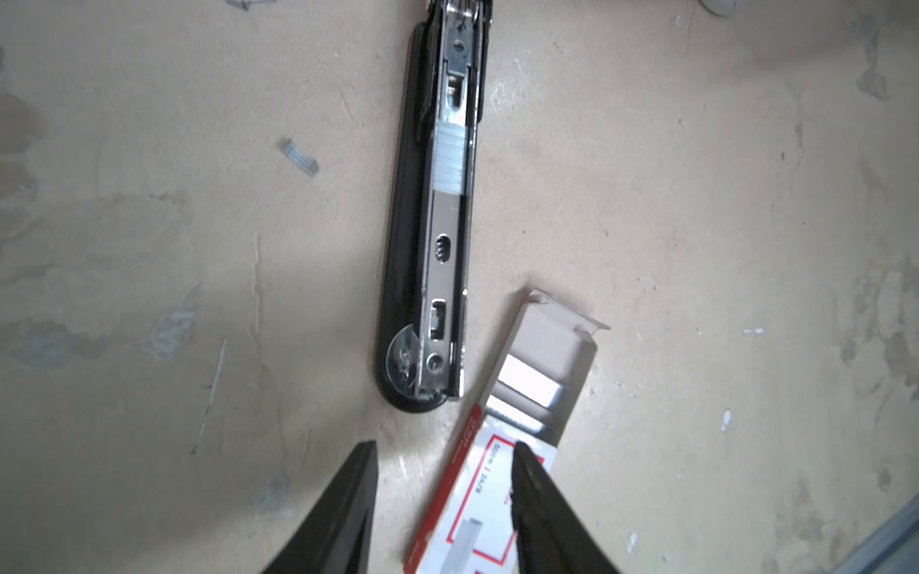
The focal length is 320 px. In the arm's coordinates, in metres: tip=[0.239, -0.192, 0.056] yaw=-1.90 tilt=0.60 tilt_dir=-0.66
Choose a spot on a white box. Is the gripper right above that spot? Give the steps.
White box: pixel (480, 496)
Where the gripper would land: (417, 418)
Offset right in the image ≈ 0.025 m
Offset up in the image ≈ -0.029 m
Image right, in the arm's axes = (cos(yaw), sin(yaw)) = (cos(-1.90), sin(-1.90)) = (-0.323, -0.946)
Image up, in the arm's axes = (-sin(yaw), cos(yaw)) = (0.946, -0.323)
Move = offset right × image right + offset up × image up = 0.025 × (-0.323, -0.946) + (-0.029) × (0.946, -0.323) = (-0.036, -0.014) m
New position = tip + move = (0.239, -0.192) + (-0.036, -0.014) = (0.203, -0.206) m
Length of the move = √((-0.036)² + (-0.014)²) = 0.039 m
Lined up (within 0.02 m)? 0.039 ≥ 0.02, so no
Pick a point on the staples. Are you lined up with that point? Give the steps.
Staples: pixel (529, 385)
Where the gripper would land: (417, 418)
Offset right in the image ≈ 0.049 m
Offset up in the image ≈ 0.010 m
Image right, in the arm's axes = (cos(yaw), sin(yaw)) = (cos(-1.90), sin(-1.90)) = (-0.323, -0.946)
Image up, in the arm's axes = (-sin(yaw), cos(yaw)) = (0.946, -0.323)
Move = offset right × image right + offset up × image up = 0.049 × (-0.323, -0.946) + 0.010 × (0.946, -0.323) = (-0.006, -0.050) m
New position = tip + move = (0.239, -0.192) + (-0.006, -0.050) = (0.233, -0.242) m
Length of the move = √((-0.006)² + (-0.050)²) = 0.050 m
Lined up (within 0.02 m)? 0.050 ≥ 0.02, so no
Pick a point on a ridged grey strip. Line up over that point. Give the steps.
Ridged grey strip: pixel (450, 159)
Where the gripper would land: (417, 418)
Offset right in the image ≈ 0.008 m
Offset up in the image ≈ 0.094 m
Image right, in the arm's axes = (cos(yaw), sin(yaw)) = (cos(-1.90), sin(-1.90)) = (-0.323, -0.946)
Image up, in the arm's axes = (-sin(yaw), cos(yaw)) = (0.946, -0.323)
Move = offset right × image right + offset up × image up = 0.008 × (-0.323, -0.946) + 0.094 × (0.946, -0.323) = (0.086, -0.038) m
New position = tip + move = (0.239, -0.192) + (0.086, -0.038) = (0.325, -0.230) m
Length of the move = √(0.086² + (-0.038)²) = 0.094 m
Lined up already (within 0.02 m)? 0.094 ≥ 0.02, so no
